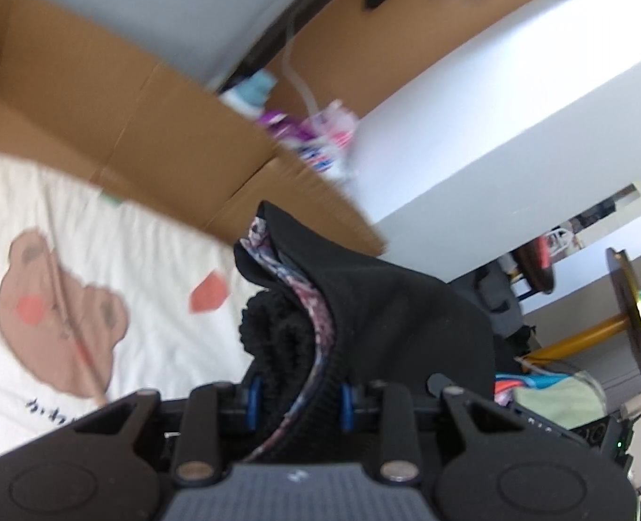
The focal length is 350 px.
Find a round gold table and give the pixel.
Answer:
(630, 327)

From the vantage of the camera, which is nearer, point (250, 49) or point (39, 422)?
point (39, 422)

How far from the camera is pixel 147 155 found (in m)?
0.479

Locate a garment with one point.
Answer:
(375, 312)

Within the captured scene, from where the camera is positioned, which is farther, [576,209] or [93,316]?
[576,209]

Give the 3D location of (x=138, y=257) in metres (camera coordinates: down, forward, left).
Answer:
(-0.008, 0.458, 0.263)

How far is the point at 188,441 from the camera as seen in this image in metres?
0.065

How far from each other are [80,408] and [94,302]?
5.55 inches

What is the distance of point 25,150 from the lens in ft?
1.280

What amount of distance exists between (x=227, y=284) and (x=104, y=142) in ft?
1.037

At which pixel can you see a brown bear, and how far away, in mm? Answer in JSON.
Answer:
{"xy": [61, 312], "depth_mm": 338}

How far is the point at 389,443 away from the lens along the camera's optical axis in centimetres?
6.7

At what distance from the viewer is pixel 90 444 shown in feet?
0.181

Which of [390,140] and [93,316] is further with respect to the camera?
[390,140]

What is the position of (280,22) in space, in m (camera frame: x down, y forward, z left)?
(-0.496, 0.596, 0.074)

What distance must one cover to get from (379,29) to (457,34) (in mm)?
169

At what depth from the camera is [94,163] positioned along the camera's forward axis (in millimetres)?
484

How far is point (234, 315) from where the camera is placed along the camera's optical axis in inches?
20.59

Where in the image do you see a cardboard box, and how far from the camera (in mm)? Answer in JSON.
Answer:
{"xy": [113, 110], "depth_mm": 423}

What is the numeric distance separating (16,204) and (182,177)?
26.6 centimetres

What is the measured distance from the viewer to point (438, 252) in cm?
62.3
